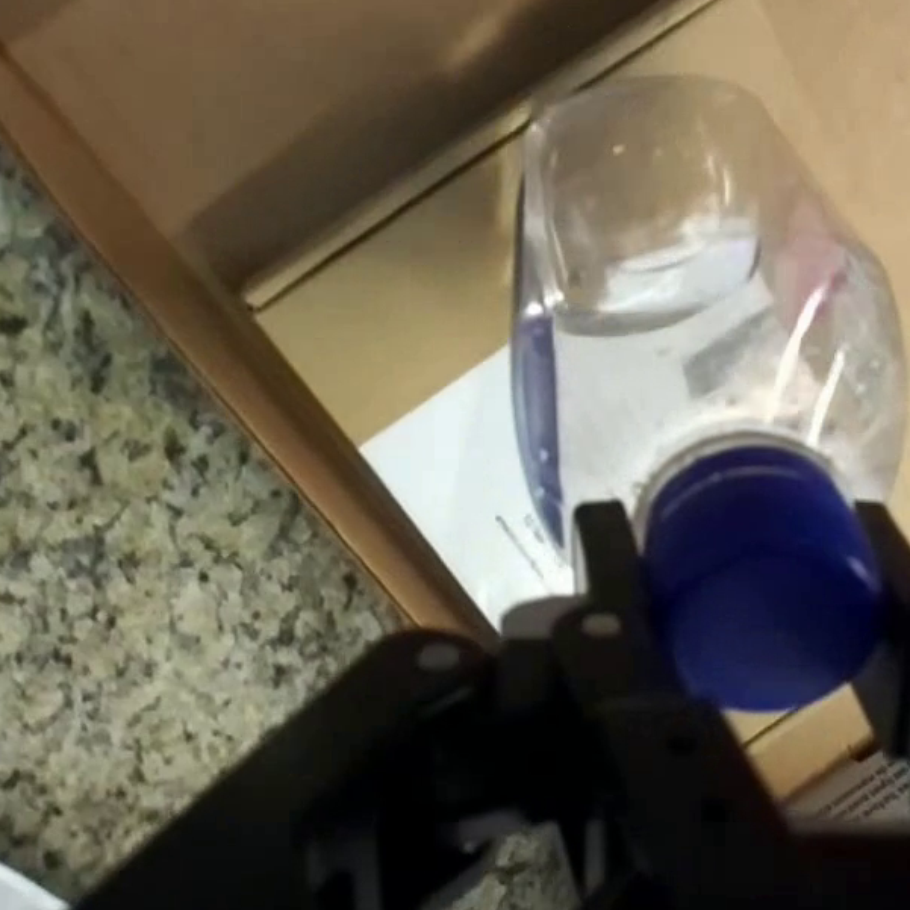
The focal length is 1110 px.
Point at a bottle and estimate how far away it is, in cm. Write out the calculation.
Location: (709, 370)
Opposite edges: (514, 393), (906, 393)
Span in pixels = 906 − 514 = 392 px
Real span ≈ 7.1 cm
Distance from the camera = focal length × real span / span in pixels = 1110 × 7.1 / 392 = 20.1 cm
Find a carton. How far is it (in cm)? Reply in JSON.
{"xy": [259, 90], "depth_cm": 30.1}
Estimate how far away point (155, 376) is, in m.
0.326
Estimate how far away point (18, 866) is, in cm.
37.3
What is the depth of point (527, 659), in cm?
13.0
